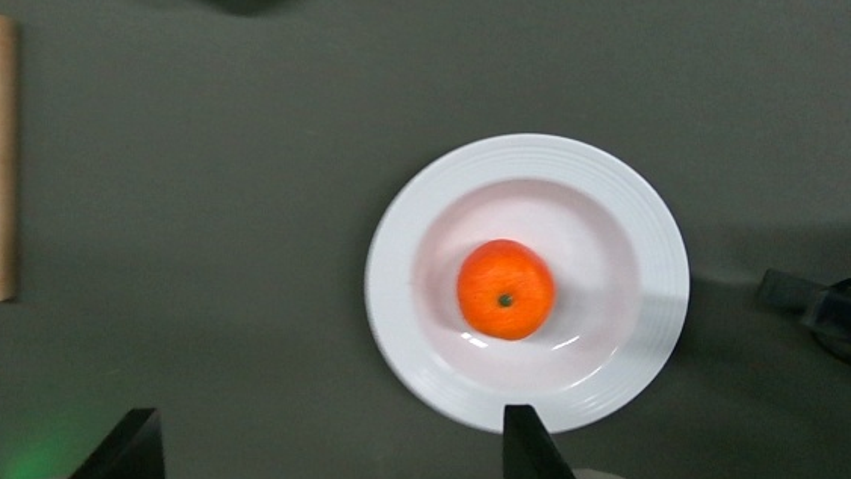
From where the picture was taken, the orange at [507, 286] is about 0.390 m away.
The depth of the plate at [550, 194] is 0.412 m.
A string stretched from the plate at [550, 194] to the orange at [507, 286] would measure 0.076 m.
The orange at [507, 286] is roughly 0.067 m across.
